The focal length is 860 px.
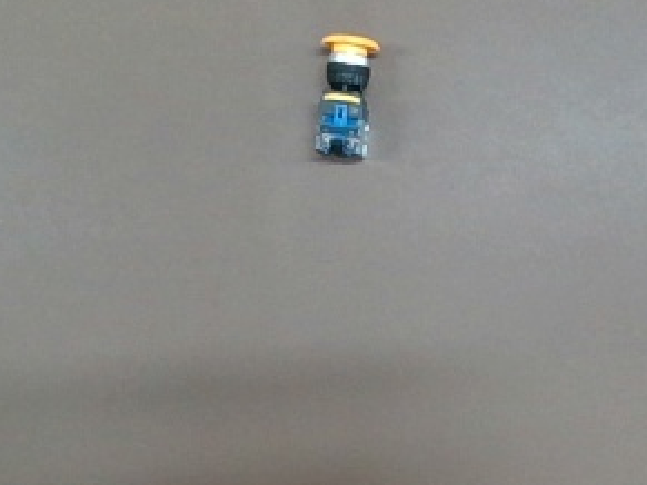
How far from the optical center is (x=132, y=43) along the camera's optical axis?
631 millimetres

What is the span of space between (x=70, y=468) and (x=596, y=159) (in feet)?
1.447

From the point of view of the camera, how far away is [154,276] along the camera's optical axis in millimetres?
632

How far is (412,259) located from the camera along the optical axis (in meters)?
0.604

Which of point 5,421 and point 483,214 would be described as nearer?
point 483,214

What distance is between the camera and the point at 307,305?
0.616 metres

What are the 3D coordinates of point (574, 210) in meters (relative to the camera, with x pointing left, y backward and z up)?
(-0.174, -0.587, 0.022)

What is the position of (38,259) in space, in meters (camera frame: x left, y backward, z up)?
(0.202, -0.645, -0.014)

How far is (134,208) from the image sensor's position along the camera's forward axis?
633 mm

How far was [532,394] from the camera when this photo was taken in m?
0.593

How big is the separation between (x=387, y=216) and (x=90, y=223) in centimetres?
21.2

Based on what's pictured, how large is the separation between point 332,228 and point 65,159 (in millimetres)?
195

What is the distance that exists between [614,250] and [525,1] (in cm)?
17.9

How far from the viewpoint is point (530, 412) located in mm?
593

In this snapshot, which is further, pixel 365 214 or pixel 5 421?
pixel 5 421

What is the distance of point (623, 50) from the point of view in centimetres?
58.0

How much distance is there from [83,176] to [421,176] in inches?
9.39

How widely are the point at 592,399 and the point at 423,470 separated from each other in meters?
0.132

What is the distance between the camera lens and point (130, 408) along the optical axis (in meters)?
0.637

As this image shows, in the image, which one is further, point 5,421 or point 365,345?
point 5,421

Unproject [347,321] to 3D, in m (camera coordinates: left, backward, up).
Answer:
(-0.018, -0.612, -0.057)
